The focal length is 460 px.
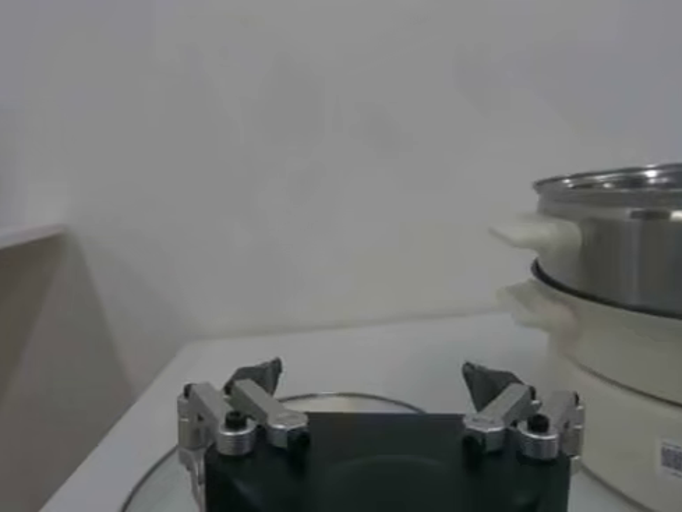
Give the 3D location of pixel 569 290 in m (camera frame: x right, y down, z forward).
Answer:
(0.159, 0.024, 0.313)

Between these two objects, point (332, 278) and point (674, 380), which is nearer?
point (674, 380)

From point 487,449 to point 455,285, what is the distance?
56.1cm

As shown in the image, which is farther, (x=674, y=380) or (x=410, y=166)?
(x=410, y=166)

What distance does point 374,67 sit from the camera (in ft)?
2.092

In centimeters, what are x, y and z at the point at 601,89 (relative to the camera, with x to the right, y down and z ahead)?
(36.7, -23.3, 63.4)

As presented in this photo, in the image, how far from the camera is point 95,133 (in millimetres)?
671

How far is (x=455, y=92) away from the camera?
25.18 inches

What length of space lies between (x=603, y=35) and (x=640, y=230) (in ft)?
1.639

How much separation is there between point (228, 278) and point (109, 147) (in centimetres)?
25.3

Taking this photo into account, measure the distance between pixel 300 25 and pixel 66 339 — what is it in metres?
0.595

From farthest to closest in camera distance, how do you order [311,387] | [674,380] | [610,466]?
1. [311,387]
2. [610,466]
3. [674,380]

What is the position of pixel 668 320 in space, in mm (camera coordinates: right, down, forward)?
(184, 36, 250)

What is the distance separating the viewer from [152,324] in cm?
72.2

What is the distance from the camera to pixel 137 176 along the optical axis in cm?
68.0

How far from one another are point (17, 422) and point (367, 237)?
2.147 feet

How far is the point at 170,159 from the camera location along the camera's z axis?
0.673m

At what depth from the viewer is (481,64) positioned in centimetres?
63.2

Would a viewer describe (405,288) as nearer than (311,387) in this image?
No

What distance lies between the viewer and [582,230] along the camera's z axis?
11.65 inches

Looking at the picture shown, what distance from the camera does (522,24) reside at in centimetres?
62.2

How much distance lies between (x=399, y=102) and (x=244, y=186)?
25.1 centimetres

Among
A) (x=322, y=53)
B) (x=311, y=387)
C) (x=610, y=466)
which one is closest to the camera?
(x=610, y=466)
